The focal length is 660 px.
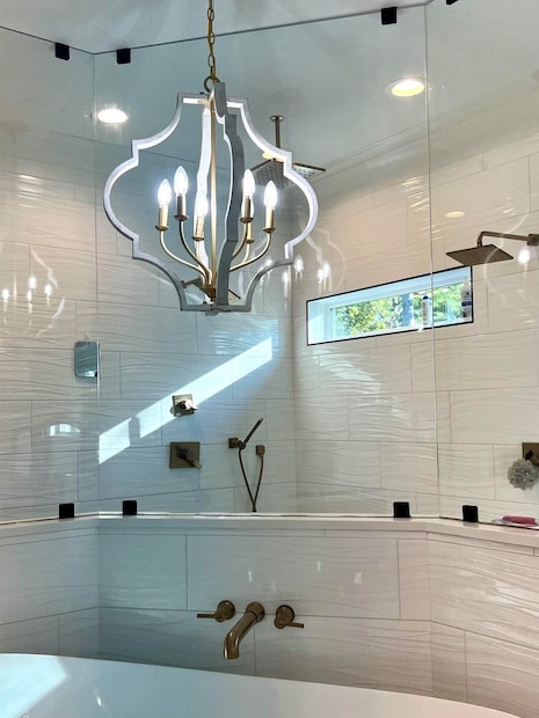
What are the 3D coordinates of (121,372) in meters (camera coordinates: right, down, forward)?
(-0.55, 0.05, 2.42)

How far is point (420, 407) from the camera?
2.21 m

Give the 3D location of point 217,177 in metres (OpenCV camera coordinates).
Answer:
(-0.16, -0.55, 2.03)

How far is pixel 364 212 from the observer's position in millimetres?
2326

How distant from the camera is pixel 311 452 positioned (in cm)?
226

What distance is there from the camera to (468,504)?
2089mm

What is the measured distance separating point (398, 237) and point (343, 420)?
662 mm

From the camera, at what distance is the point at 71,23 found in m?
2.23

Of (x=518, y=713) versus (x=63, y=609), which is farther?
(x=63, y=609)

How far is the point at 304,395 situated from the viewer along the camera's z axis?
7.56ft

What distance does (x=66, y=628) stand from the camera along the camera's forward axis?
7.49 feet

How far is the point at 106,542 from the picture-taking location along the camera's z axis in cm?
237

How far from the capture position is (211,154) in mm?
2025

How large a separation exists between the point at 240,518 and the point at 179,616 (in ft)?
1.36

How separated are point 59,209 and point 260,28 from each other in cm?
96

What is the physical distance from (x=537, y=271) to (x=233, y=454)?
115cm

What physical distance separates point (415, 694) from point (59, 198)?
83.0 inches

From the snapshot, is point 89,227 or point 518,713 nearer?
point 518,713

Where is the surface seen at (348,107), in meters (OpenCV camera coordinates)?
(0.28, -0.88, 2.35)

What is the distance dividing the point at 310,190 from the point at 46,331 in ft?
3.50

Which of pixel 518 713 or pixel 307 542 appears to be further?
pixel 307 542
